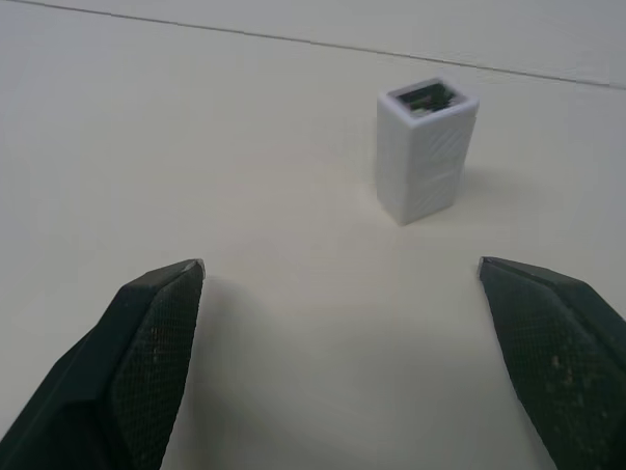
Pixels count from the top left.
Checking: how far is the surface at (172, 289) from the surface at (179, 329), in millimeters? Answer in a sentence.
The segment joining the surface at (172, 289) and the surface at (179, 329) has a length of 8 millimeters.
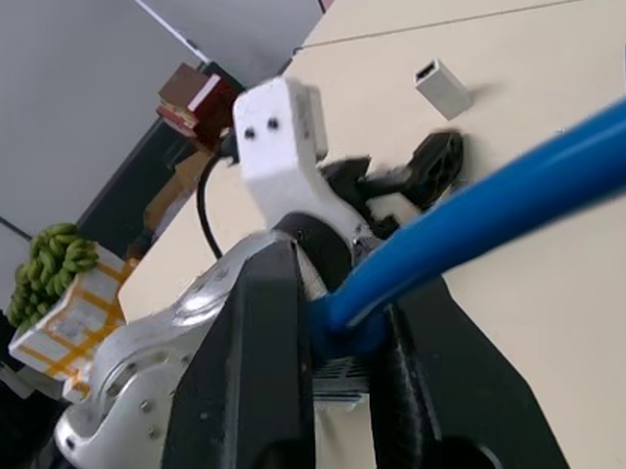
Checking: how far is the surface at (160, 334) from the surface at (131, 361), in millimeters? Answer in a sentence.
The segment joining the surface at (160, 334) and the surface at (131, 361) has a length of 16 millimeters.
